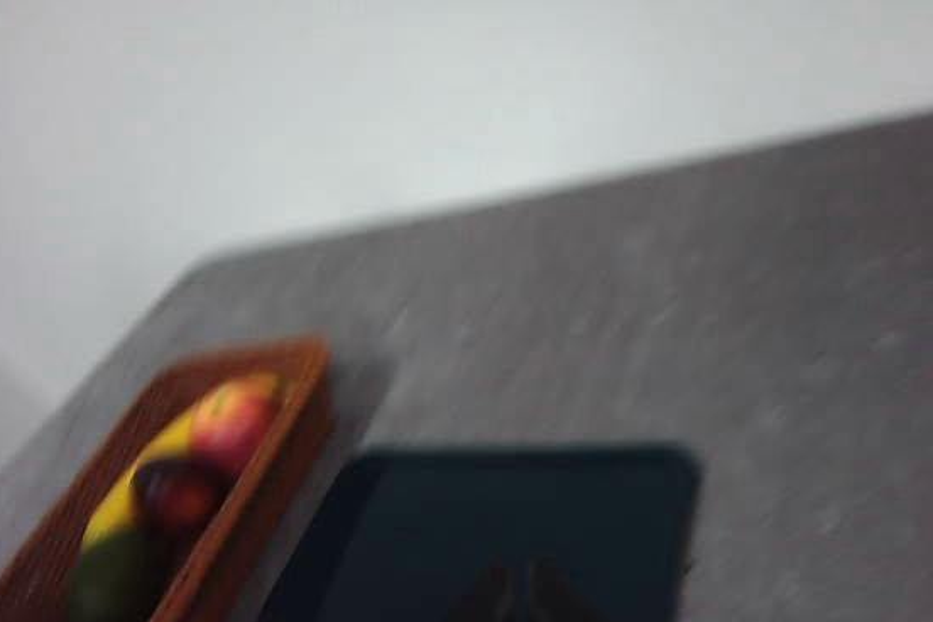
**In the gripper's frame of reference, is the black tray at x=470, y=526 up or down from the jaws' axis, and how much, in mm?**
Down by 181 millimeters.

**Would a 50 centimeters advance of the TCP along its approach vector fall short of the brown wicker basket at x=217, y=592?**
No.

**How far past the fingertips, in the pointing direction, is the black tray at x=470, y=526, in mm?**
326 millimeters.

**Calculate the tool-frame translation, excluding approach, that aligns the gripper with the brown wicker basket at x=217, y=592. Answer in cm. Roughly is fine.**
Left by 20 centimeters, down by 23 centimeters.

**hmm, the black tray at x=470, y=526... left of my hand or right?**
Left.

